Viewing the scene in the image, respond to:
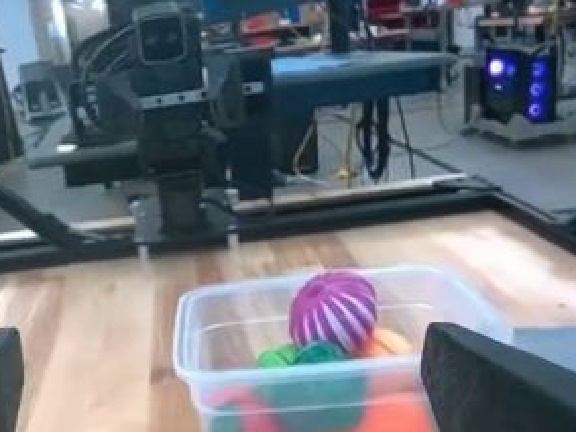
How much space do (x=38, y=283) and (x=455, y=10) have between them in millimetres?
4757

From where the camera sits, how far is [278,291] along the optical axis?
1.393ft

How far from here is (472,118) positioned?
16.337 ft

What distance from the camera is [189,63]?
581 millimetres

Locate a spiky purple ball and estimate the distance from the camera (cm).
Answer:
(333, 307), 38.0 cm

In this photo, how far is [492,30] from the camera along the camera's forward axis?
4864mm

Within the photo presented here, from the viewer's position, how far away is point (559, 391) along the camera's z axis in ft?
0.275

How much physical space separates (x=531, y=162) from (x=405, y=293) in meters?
4.096

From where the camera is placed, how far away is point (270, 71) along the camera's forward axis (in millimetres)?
596

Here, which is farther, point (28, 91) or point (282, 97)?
point (28, 91)

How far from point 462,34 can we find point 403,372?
5.049m

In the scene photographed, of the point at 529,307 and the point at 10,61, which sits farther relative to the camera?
the point at 10,61

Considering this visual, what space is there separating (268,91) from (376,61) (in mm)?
695

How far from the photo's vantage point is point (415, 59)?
123.0cm

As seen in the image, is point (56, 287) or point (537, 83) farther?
point (537, 83)

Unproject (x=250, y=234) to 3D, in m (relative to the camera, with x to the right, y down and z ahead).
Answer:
(-0.047, 0.023, 0.771)

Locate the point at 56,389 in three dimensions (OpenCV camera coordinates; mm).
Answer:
(-178, 134, 465)

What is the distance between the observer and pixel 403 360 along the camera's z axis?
1.066 ft
